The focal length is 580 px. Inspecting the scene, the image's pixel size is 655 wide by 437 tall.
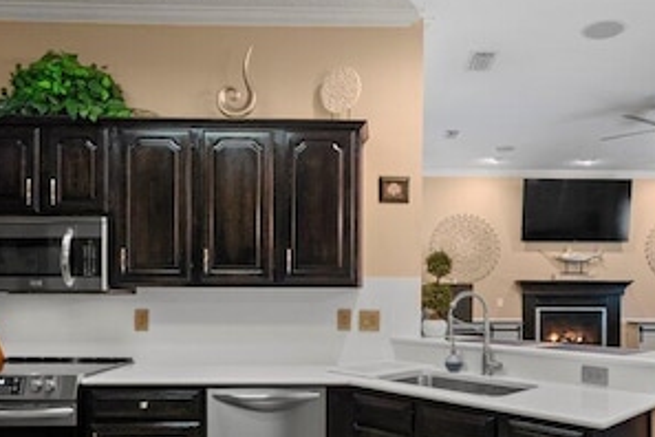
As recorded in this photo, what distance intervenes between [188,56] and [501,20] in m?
1.99

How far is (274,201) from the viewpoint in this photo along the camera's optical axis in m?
3.49

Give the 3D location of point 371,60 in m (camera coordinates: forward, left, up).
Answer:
(3.80, -0.31, 0.98)

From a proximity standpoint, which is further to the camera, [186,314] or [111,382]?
[186,314]

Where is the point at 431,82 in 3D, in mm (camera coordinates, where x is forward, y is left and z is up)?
(4835, -888, 1102)

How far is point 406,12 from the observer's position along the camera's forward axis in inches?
147

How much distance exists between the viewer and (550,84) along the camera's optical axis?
4.74 metres

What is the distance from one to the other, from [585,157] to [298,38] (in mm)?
4925

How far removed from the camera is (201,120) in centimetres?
356

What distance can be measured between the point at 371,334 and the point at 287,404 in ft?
2.60

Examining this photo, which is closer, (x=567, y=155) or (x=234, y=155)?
(x=234, y=155)

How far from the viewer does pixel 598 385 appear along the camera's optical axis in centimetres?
263

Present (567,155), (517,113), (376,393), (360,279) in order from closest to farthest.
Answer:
1. (376,393)
2. (360,279)
3. (517,113)
4. (567,155)

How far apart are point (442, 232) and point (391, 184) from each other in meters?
4.52

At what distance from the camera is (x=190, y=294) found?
3808 millimetres

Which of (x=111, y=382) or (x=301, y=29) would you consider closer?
(x=111, y=382)

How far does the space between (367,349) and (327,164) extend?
1.19 meters

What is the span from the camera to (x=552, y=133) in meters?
6.18

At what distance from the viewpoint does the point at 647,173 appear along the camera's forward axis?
25.4ft

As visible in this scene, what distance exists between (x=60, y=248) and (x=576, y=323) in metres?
6.24

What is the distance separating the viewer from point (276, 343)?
372cm

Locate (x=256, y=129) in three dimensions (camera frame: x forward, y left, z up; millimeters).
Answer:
(3550, 377, 503)

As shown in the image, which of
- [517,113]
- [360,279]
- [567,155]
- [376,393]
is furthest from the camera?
[567,155]
